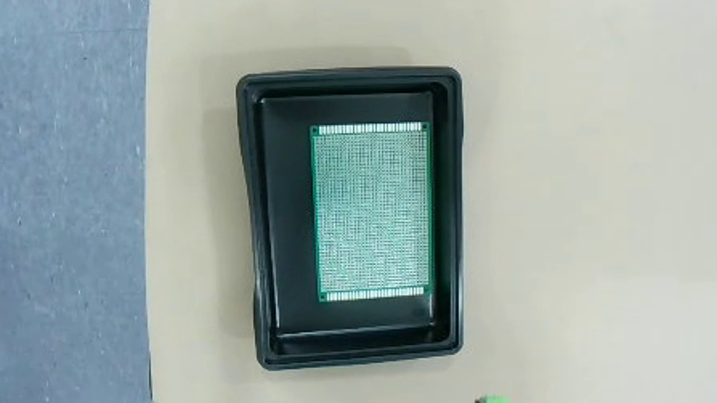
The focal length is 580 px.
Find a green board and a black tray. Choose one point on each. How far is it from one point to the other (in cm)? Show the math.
Green board: pixel (371, 169), depth ≈ 38.1 cm
Black tray: pixel (303, 329), depth ≈ 40.0 cm
Gap in the image plane ≈ 11.9 cm
Depth gap = 40.0 - 38.1 = 1.9 cm
Total distance = √(gap in the image plane² + depth gap²) = √(11.9² + 1.9²) = 12.1 cm
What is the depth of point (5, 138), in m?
1.187
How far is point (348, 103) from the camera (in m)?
0.370
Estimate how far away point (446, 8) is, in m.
0.367
